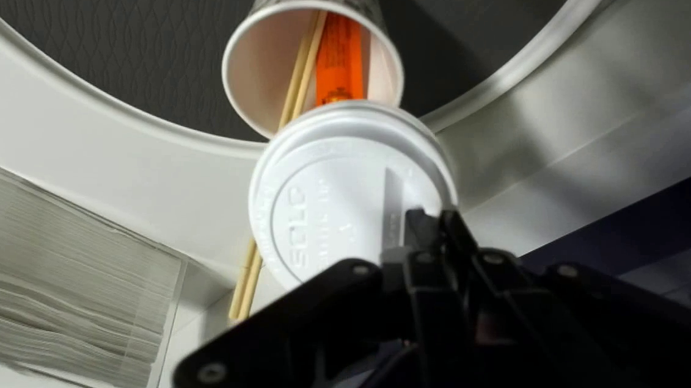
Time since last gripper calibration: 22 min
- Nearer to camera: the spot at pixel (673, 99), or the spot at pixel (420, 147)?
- The spot at pixel (420, 147).
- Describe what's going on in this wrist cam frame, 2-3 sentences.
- A black gripper is at a white plastic cup lid with raised lettering on it. Behind the lid is a paper cup with light wooden sticks and a bright orange item at its opening, in front of a dark textured surface with a rounded white rim. A stack of thin, pale sheets or napkins sits in a holder at the lower left.
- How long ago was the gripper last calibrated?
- 22 min ago
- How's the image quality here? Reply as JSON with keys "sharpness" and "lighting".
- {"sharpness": "somewhat soft", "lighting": "uneven, with bright white areas and dark shadows"}
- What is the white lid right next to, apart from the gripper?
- It's next to the open end of the paper cup, partly in front of it.
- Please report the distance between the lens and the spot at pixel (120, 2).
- 0.303 m.
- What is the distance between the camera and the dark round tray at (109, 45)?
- 0.327 m.
